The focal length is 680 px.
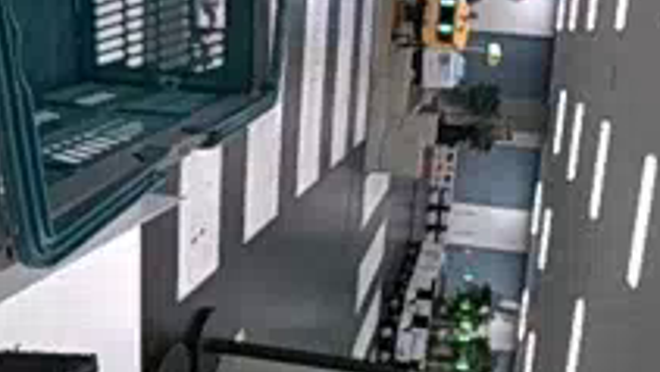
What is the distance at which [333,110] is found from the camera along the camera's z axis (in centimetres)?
498.2

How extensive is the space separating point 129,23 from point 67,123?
13.7 cm

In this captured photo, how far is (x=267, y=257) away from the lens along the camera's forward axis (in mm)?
3763

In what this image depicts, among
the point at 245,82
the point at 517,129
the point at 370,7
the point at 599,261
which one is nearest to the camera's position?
the point at 245,82

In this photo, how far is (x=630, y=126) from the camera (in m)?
7.00

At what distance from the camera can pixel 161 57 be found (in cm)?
51.1

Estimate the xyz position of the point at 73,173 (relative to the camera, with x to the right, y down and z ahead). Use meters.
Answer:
(-0.117, -0.006, 0.314)

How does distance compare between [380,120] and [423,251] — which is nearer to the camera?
[380,120]

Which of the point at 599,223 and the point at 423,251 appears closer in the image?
the point at 599,223

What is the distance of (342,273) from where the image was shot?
6174 mm

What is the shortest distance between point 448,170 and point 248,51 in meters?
12.96

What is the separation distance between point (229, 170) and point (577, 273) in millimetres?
7087

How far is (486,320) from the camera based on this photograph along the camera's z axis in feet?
35.01

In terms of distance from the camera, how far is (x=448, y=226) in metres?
13.23

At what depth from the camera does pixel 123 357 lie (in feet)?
2.17

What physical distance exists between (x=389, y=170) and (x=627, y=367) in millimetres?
2854

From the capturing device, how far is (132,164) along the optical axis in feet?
1.09

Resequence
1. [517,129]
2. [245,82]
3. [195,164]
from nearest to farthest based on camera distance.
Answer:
[245,82]
[195,164]
[517,129]

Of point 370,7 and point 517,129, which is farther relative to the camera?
point 517,129

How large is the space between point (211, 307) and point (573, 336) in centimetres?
679.3

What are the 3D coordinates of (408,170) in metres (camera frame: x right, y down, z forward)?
(0.786, -0.163, 6.780)

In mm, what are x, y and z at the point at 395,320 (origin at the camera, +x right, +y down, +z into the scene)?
(941, 1905, 9744)

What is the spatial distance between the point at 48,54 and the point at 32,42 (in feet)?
0.06
